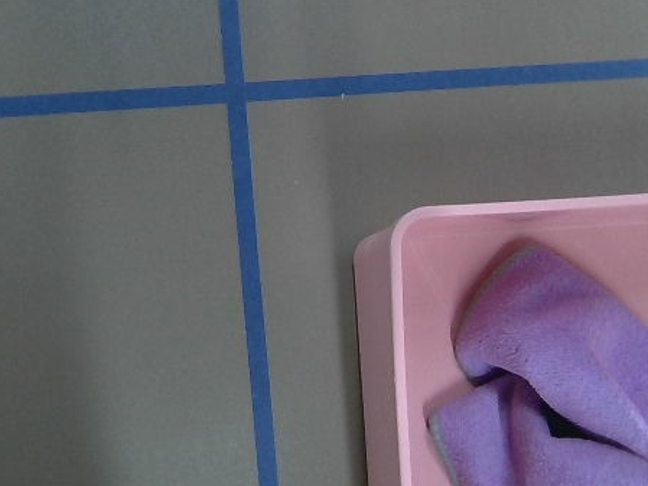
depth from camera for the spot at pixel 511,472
Estimated at 13.5 inches.
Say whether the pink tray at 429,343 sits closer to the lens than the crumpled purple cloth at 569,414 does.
nope
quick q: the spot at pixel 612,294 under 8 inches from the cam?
nope
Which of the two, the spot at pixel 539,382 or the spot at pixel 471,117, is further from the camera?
The spot at pixel 471,117 is the farther one.
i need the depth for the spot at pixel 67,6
The depth is 13.0 inches.
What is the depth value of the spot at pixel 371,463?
Roughly 13.4 inches from the viewpoint.
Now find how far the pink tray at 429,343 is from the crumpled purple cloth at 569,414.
Just about 3.1 inches.
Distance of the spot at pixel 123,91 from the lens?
The depth is 13.2 inches.
